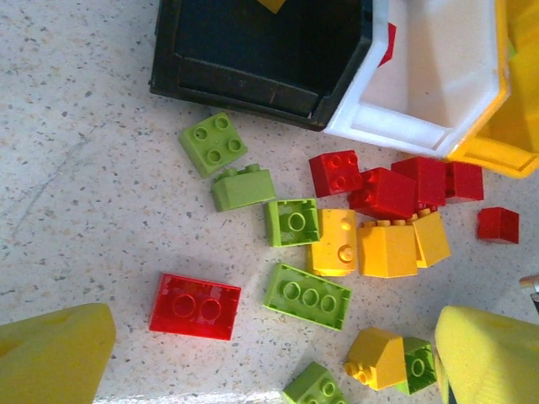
Input: Does a tool sliding straight from the flat green brick at 307,295 to the flat red brick at 195,305 move toward the image's left edge?
Output: yes
Input: If the flat green brick at 307,295 and the flat red brick at 195,305 swapped places, which one would move rightward in the picture, the flat red brick at 195,305 or the flat green brick at 307,295?
Output: the flat red brick
